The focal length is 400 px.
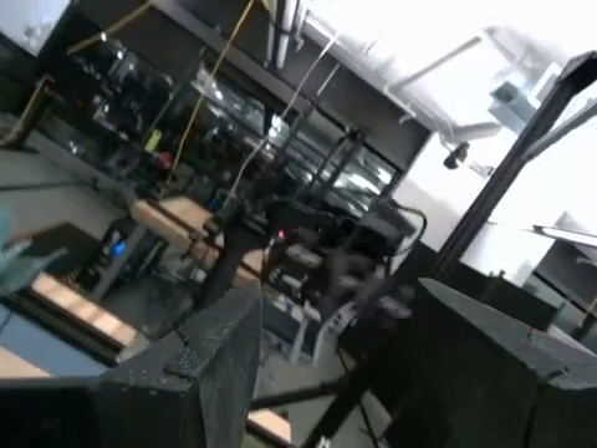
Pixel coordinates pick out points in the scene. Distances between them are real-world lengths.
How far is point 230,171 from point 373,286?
426.1cm

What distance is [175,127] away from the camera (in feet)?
14.506

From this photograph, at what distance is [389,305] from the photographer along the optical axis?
51.7 centimetres

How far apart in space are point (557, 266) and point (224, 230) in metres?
5.248

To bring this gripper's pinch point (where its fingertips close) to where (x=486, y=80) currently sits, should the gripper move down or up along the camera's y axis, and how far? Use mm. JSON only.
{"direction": "up", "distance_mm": 1296}

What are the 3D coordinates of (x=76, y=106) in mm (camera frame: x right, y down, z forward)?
(-2181, -1153, 3955)

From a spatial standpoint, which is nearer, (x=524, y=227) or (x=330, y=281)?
(x=330, y=281)

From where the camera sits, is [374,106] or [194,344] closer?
[194,344]

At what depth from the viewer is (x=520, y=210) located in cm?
376.5

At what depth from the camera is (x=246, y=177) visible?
4.677 m

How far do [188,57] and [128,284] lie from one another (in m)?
2.873

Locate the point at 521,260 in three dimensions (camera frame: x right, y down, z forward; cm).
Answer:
(221.8, 36.6, 395.9)

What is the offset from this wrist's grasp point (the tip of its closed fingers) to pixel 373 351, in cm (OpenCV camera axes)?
(15.0, 25.3, 74.7)

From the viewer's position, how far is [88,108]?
3992 mm

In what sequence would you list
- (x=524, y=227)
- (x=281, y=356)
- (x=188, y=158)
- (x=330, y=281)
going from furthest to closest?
(x=188, y=158) > (x=524, y=227) > (x=281, y=356) > (x=330, y=281)

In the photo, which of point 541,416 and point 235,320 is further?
point 235,320

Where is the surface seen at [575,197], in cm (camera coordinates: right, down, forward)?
(232.0, -22.4, 333.2)

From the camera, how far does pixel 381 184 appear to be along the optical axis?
5410 millimetres

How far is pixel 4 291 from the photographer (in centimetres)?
57.2

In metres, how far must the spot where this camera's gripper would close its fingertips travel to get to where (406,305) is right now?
0.441

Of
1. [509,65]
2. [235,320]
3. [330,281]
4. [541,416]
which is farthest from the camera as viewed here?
[509,65]

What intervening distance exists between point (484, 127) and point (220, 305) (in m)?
4.760

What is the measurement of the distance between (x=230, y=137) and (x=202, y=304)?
4.021 meters

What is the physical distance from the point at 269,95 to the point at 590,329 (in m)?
4.832

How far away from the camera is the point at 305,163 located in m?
4.863

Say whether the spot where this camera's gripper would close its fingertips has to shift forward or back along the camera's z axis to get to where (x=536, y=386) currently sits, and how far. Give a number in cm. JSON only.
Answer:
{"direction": "back", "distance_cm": 4.8}

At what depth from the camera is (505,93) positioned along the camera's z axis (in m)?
2.963
